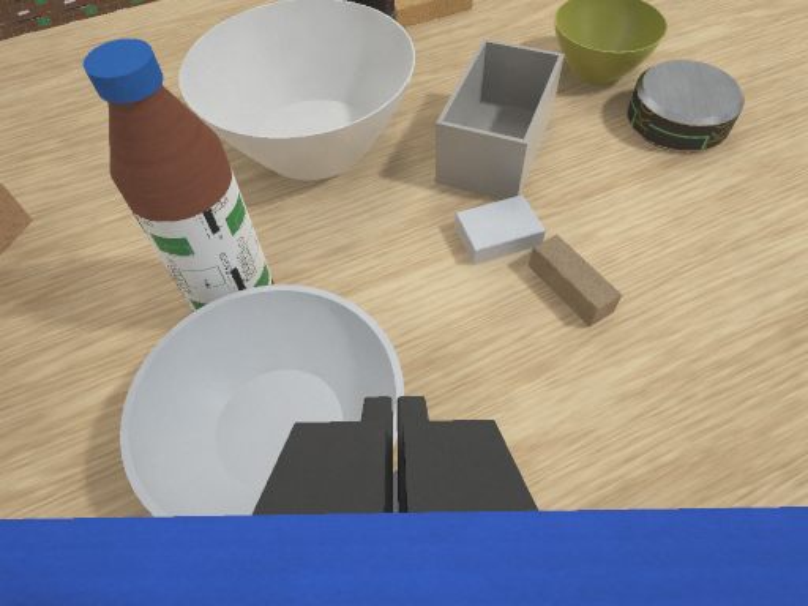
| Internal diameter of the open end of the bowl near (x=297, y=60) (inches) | 6.9 |
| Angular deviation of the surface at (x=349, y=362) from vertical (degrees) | 46 |
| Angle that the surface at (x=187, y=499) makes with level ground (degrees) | 50 |
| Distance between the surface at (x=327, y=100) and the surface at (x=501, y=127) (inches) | 6.2 |
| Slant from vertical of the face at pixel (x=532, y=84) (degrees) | 0 |
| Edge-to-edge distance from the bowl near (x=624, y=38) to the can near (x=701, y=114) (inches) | 0.4 |
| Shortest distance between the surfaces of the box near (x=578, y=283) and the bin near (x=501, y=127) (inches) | 2.2 |
